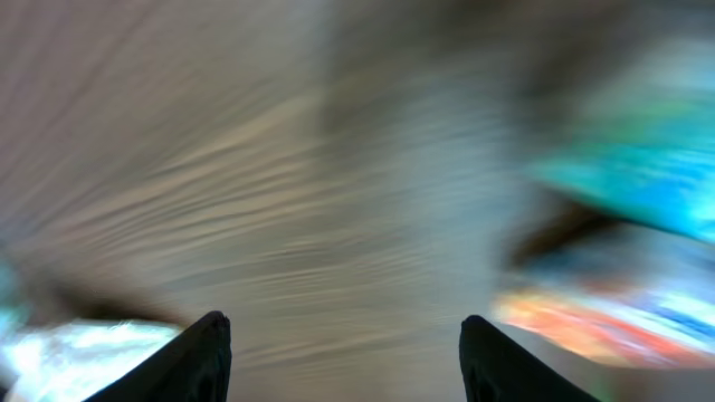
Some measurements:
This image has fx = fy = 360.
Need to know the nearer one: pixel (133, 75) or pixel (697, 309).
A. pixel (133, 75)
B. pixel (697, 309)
B. pixel (697, 309)
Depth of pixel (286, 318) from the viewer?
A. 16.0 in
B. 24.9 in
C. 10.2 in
C. 10.2 in
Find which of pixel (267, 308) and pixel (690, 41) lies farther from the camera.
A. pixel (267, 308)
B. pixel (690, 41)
A. pixel (267, 308)
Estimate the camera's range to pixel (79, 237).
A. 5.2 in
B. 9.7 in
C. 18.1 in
B. 9.7 in
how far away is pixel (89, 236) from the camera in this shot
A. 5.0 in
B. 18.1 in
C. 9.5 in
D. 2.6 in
C. 9.5 in
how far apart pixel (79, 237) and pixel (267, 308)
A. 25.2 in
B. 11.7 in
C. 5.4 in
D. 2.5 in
C. 5.4 in
